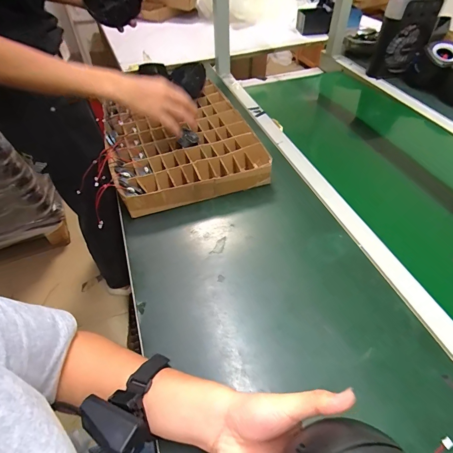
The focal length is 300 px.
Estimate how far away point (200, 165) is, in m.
0.684
